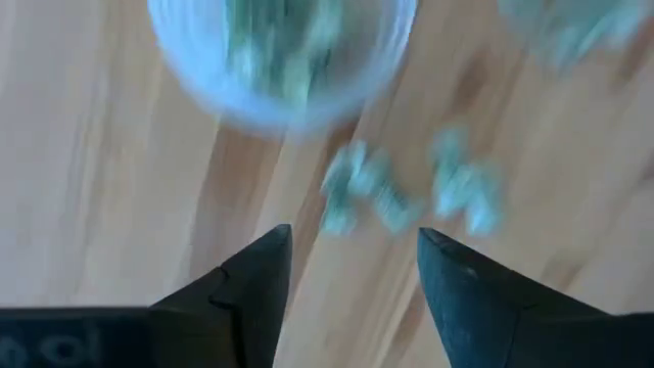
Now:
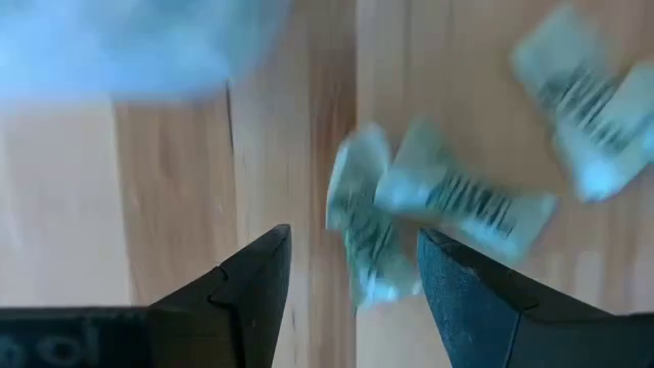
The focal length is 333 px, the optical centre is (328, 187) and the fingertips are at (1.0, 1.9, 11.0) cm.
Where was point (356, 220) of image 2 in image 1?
[335, 192]
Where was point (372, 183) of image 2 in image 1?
[348, 176]
